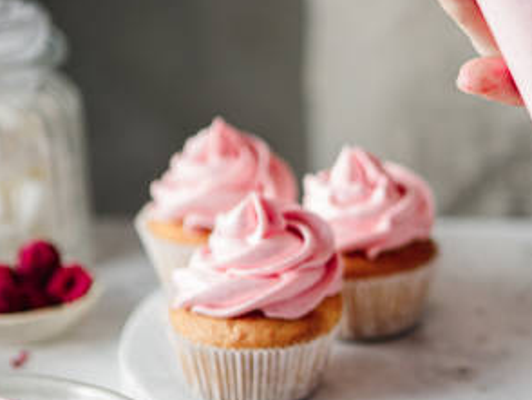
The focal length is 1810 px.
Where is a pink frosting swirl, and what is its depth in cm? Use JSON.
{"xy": [261, 263], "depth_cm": 70.4}
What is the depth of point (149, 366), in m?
0.732
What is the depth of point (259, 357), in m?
0.693
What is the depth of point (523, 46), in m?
0.551
